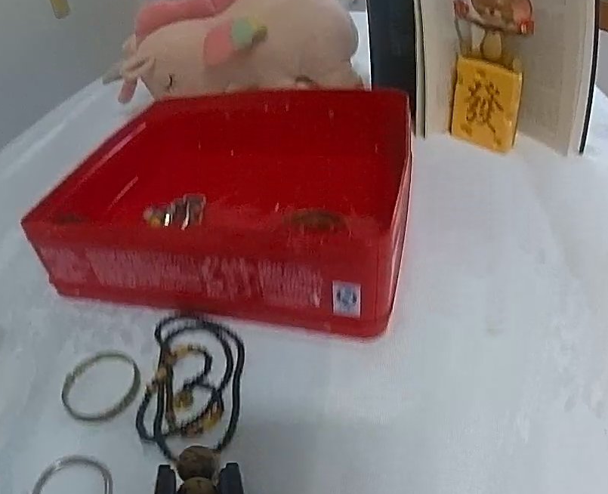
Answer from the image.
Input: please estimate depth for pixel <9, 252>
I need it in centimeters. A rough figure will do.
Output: 38 centimeters
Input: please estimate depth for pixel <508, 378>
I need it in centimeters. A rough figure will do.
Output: 23 centimeters
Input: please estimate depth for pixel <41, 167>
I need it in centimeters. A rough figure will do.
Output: 53 centimeters
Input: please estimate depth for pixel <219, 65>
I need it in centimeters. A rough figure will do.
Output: 49 centimeters
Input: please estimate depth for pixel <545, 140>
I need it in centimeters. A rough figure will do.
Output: 47 centimeters
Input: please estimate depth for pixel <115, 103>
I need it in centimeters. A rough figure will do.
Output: 70 centimeters
